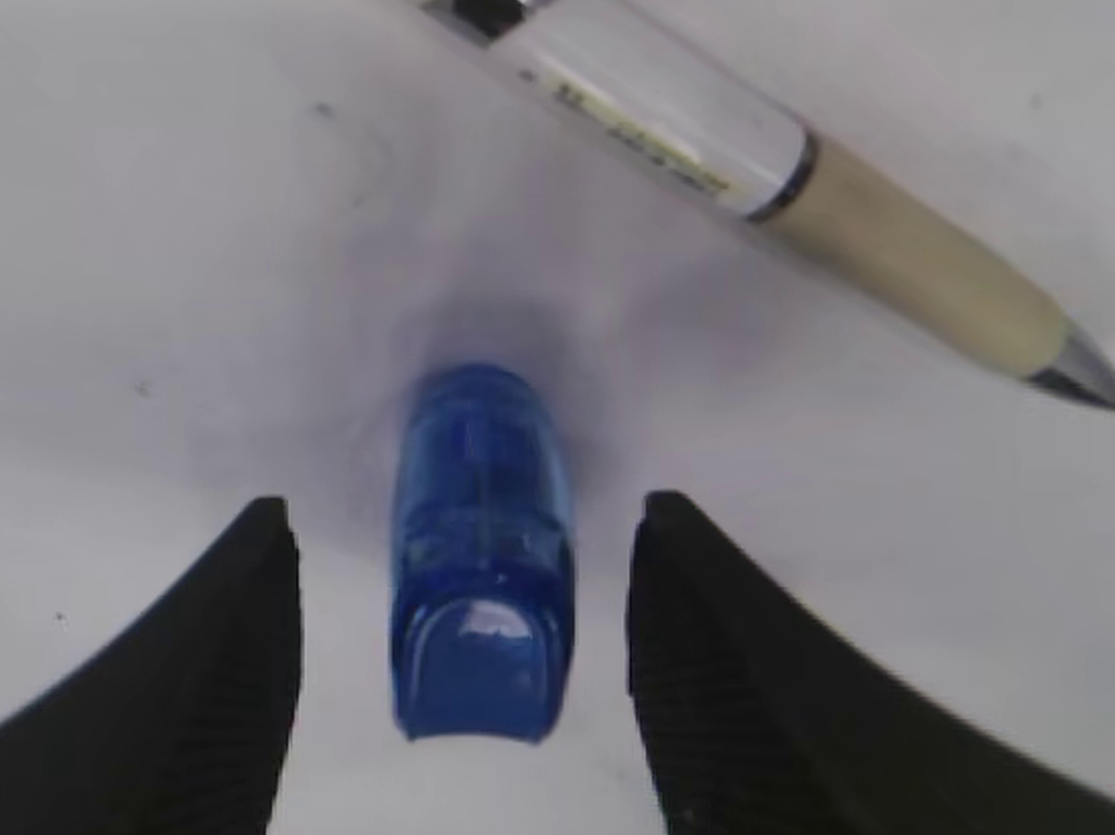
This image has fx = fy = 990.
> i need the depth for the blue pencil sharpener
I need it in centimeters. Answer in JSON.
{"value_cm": 9.9}
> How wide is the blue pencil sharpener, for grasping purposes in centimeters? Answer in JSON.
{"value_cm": 1.9}
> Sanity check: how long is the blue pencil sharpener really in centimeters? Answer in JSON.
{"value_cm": 4.3}
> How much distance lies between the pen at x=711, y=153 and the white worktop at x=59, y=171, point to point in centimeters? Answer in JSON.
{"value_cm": 7.3}
